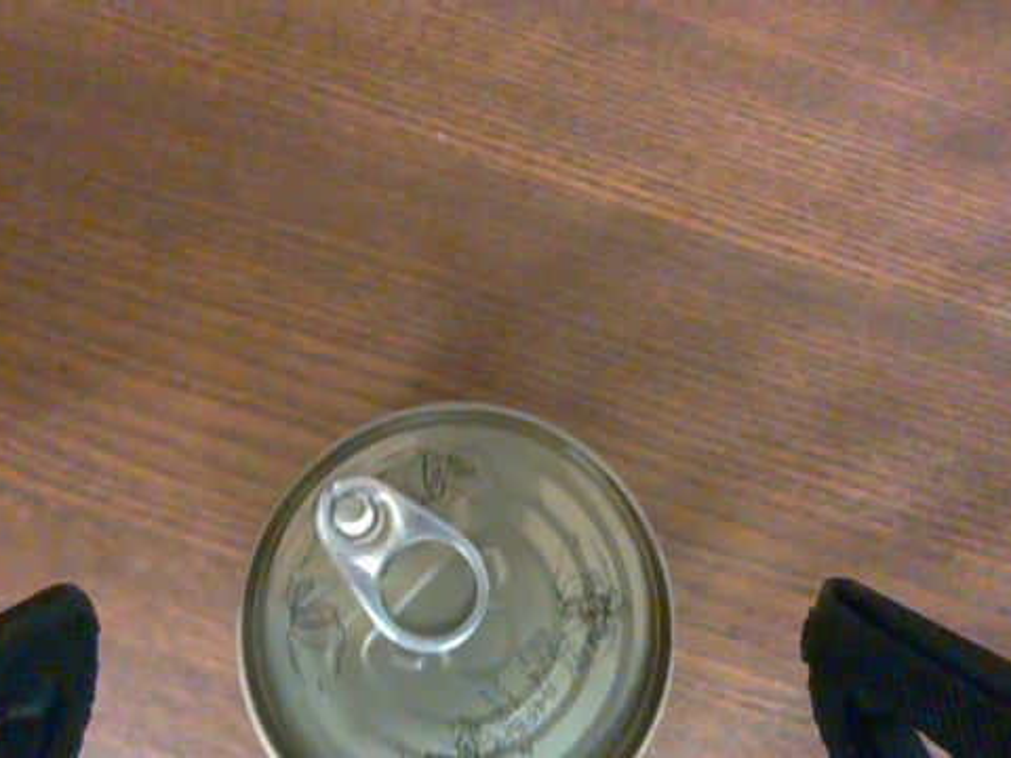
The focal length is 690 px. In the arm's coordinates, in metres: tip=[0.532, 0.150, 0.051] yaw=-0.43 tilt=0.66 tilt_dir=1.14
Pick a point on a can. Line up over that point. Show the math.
Can: pixel (456, 617)
Going straight down, the gripper lands at: (467, 600)
Offset right in the image ≈ -0.002 m
Offset up in the image ≈ -0.003 m
Image right, in the arm's axes = (cos(yaw), sin(yaw)) = (cos(-0.43), sin(-0.43)) = (0.909, -0.417)
Image up, in the arm's axes = (-sin(yaw), cos(yaw)) = (0.417, 0.909)
Move = offset right × image right + offset up × image up = -0.002 × (0.909, -0.417) + (-0.003) × (0.417, 0.909) = (-0.003, -0.002) m
Target = tip + move = (0.532, 0.150) + (-0.003, -0.002) = (0.529, 0.148) m
Length of the move = √((-0.003)² + (-0.002)²) = 0.004 m
Lined up to begin with (within 0.02 m)? 0.004 < 0.02, so yes
